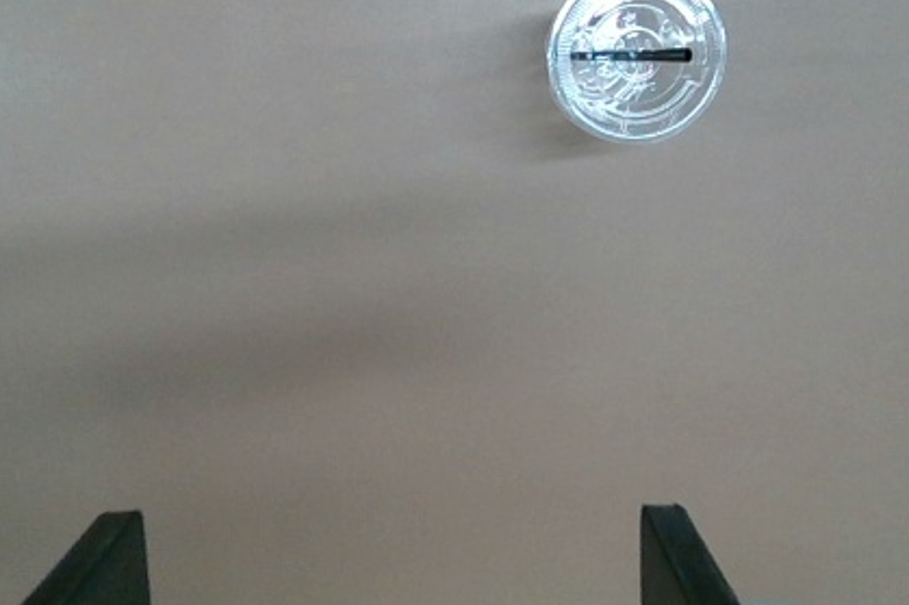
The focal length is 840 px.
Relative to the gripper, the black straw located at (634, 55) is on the right.
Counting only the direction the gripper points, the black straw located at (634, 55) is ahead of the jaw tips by 12 inches.
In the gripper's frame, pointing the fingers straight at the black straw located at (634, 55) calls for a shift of 4 inches to the right and 4 inches up.
